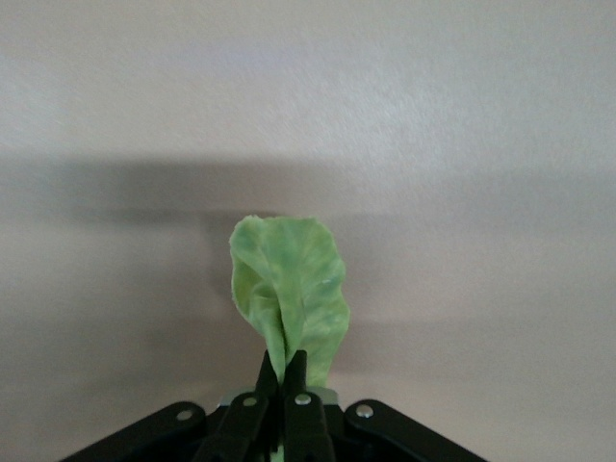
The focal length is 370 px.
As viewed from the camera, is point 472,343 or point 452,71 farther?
point 472,343

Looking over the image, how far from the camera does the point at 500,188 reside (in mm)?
179

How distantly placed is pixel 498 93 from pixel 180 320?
0.19 meters

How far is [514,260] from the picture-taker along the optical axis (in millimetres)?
187

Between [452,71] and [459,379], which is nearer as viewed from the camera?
[452,71]

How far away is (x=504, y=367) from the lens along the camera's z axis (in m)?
0.20

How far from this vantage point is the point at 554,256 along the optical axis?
7.39 inches

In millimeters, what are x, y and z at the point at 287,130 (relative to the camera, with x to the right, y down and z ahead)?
(-10, -46, 169)

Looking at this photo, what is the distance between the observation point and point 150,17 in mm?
157

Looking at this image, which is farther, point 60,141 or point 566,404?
point 566,404

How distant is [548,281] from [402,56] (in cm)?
13.4

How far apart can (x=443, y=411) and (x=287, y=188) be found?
148mm

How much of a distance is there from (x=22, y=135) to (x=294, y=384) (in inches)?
6.25

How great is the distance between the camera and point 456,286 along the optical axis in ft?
0.62

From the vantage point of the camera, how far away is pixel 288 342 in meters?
0.14

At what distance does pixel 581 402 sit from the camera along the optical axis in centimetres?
20.6

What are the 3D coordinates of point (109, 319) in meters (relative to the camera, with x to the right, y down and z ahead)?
(-0.099, 0.043, 0.182)

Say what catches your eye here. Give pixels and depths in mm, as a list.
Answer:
- lettuce (289, 289): 144 mm
